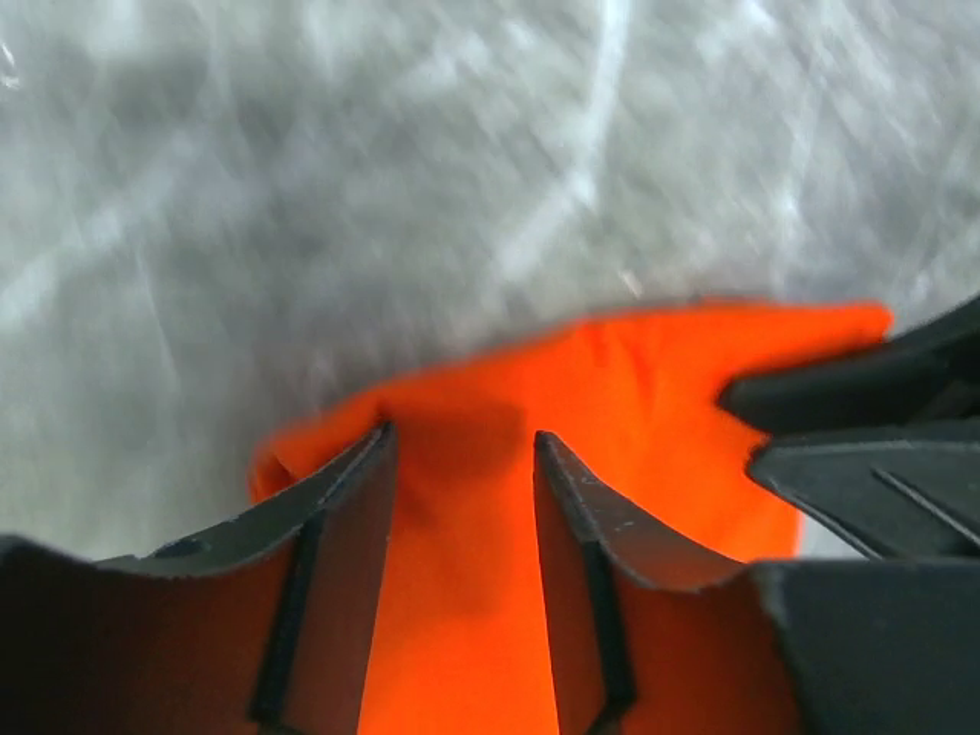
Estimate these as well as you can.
**Question:** Robot self-check: advance 0.08 meters in gripper direction; still short of the orange cloth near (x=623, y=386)? Write 1 for yes and 0 for no.
**Answer:** 0

**Question:** Relative to the gripper, how far over to the left or right is the orange cloth? Answer in a sentence.
**Answer:** In the left-right direction, the orange cloth is displaced from the claw by 0.051 meters right.

